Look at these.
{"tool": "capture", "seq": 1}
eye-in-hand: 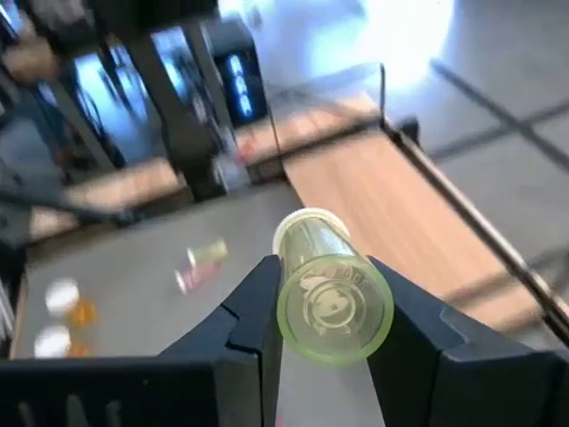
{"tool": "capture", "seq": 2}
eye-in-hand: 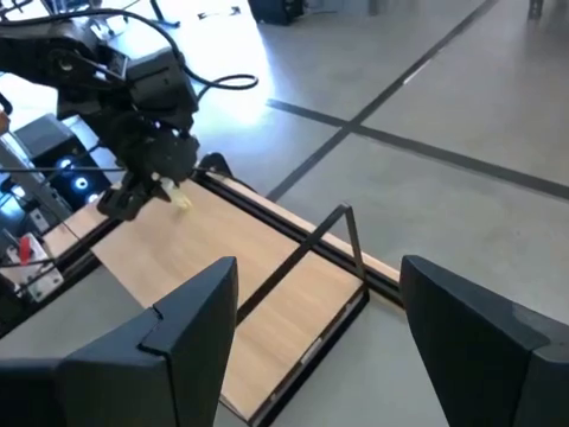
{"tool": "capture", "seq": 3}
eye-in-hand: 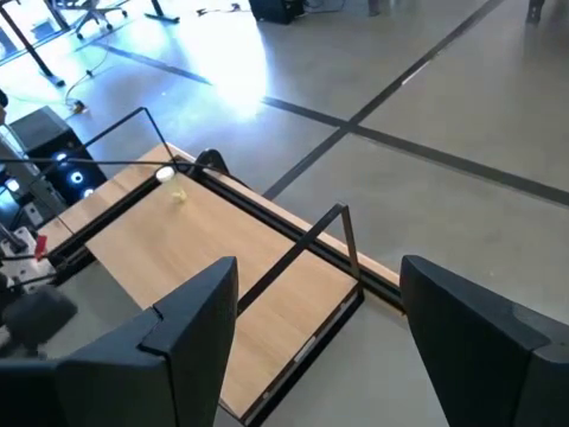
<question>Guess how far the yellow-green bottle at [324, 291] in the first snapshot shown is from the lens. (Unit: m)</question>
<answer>0.074 m</answer>
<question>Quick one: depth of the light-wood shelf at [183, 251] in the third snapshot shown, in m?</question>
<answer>0.563 m</answer>
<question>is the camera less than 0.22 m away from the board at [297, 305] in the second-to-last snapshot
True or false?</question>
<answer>false</answer>
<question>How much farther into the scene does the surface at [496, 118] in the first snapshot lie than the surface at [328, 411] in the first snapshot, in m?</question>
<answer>1.544 m</answer>
